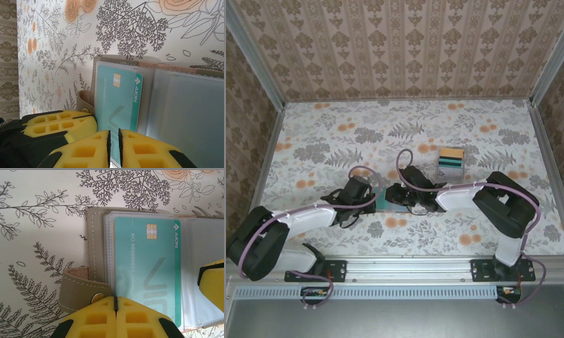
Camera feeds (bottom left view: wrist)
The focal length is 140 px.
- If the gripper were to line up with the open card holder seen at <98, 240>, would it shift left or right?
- left
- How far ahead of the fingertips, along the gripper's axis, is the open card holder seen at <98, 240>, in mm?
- 22 millimetres
